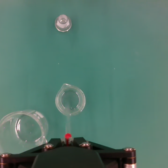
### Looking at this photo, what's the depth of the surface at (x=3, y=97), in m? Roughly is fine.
0.47 metres.

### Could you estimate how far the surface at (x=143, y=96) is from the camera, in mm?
495 millimetres.

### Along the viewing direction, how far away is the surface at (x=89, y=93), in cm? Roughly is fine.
49 centimetres.

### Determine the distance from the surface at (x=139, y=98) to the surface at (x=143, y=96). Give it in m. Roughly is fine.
0.01 metres.

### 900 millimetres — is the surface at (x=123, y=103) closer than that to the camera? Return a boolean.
True

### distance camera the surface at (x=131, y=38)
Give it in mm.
500 millimetres.

